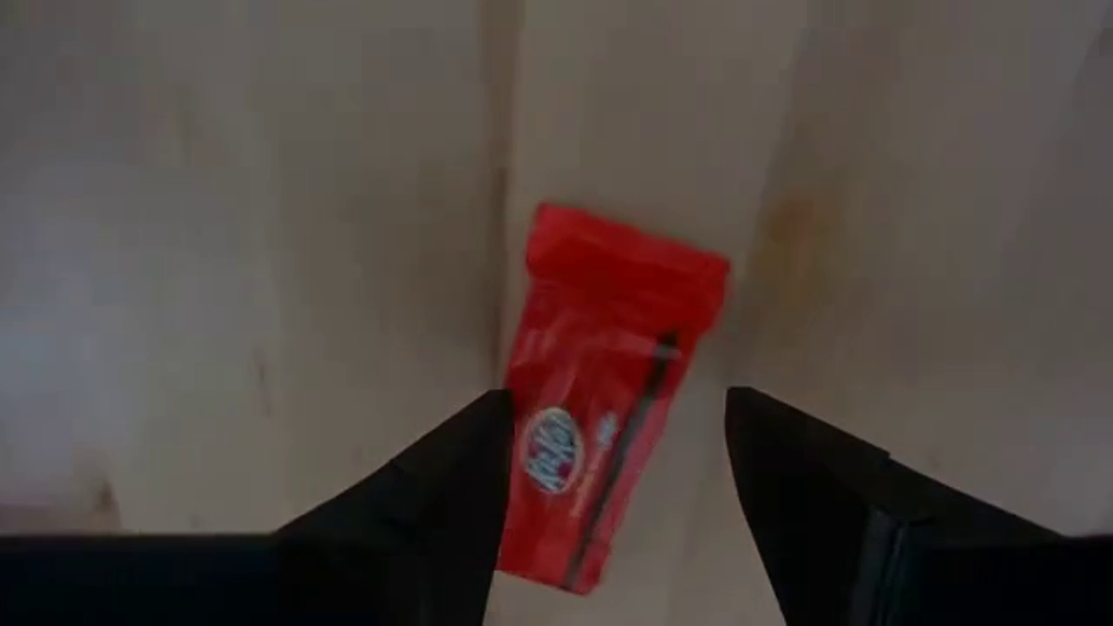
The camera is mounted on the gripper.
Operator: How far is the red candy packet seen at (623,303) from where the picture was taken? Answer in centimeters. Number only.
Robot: 10.8
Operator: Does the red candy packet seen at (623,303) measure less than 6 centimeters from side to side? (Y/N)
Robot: Y
